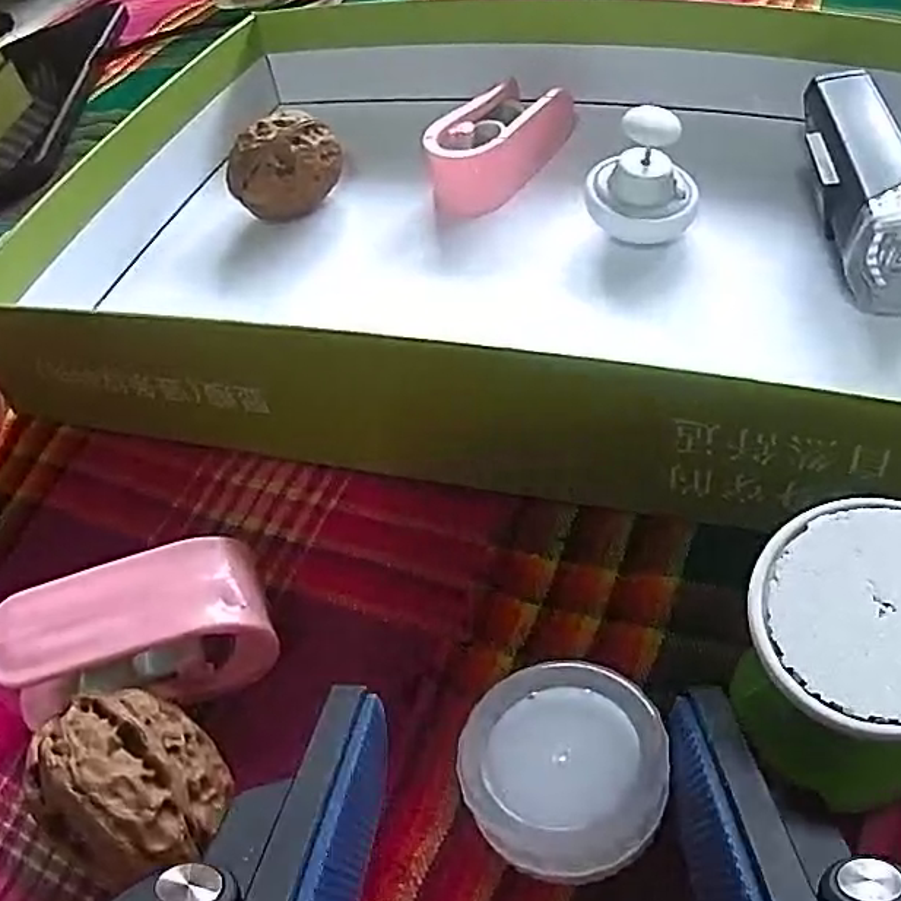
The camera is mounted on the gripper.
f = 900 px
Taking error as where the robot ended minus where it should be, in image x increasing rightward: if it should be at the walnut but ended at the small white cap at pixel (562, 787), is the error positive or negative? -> Positive.
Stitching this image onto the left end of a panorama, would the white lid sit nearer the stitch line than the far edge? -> Yes.
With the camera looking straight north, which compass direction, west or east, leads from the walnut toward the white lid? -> East.
